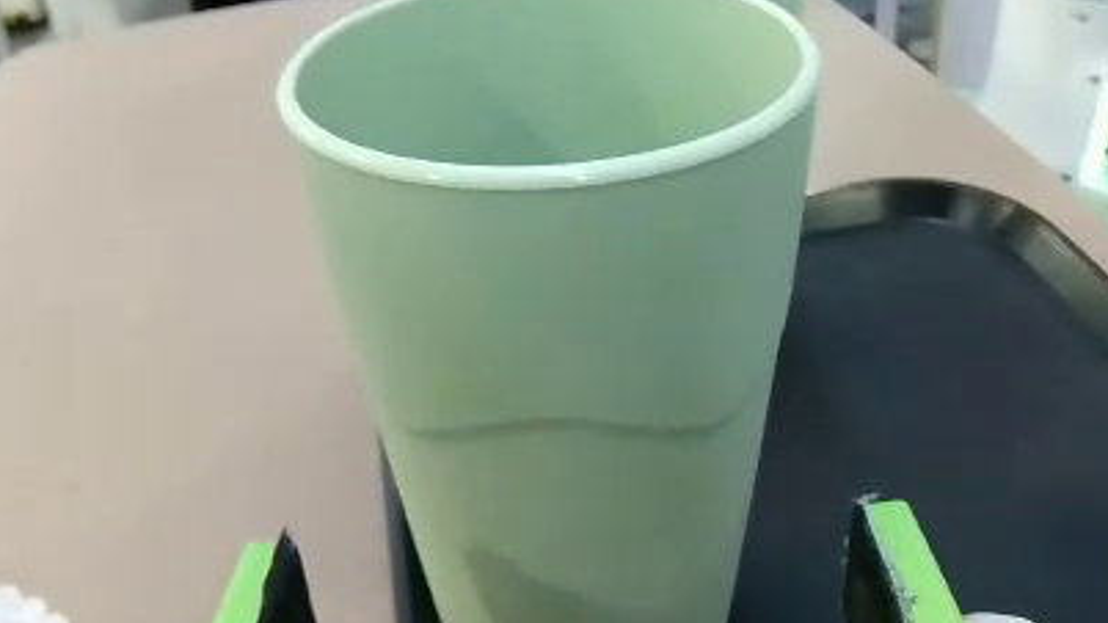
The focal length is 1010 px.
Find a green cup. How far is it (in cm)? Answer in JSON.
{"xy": [536, 114], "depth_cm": 20.0}
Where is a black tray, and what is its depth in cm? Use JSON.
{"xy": [971, 376], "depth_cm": 31.1}
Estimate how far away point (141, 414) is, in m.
0.336
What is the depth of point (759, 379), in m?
0.163
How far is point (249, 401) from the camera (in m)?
0.338
